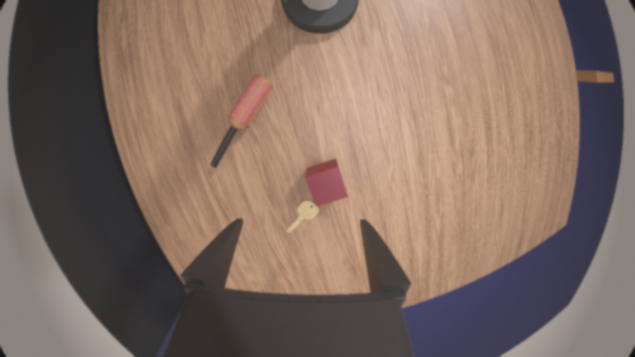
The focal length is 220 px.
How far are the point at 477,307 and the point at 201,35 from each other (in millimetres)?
2555

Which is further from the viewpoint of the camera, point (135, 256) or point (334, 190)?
point (135, 256)

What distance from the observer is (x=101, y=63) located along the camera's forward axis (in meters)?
0.22

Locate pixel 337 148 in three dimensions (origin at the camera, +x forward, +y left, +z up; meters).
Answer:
(0.269, -0.025, 0.037)

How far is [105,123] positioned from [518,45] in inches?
35.02

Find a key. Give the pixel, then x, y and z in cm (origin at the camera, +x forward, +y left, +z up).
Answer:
(305, 213), at (29.3, 1.6, -4.7)

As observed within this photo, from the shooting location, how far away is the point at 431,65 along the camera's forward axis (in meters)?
0.23

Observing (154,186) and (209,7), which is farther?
(154,186)

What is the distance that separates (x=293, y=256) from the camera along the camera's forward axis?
319 millimetres

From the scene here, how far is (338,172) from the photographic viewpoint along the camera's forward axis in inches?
9.39

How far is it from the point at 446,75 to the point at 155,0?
437mm

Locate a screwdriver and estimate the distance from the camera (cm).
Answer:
[244,111], 23.0 cm

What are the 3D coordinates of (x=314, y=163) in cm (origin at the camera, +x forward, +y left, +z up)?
(27.5, 0.4, 1.9)

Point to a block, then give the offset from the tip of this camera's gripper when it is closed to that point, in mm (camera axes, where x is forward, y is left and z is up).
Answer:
[325, 182], offset (68, -23, 30)

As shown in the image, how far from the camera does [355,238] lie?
0.31 metres

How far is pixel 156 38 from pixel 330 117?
283 mm

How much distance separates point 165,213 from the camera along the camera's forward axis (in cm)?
30.1

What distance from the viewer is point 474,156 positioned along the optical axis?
0.27 m

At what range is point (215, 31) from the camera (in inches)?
8.67

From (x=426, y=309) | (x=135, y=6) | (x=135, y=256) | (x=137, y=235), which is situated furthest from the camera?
(x=426, y=309)
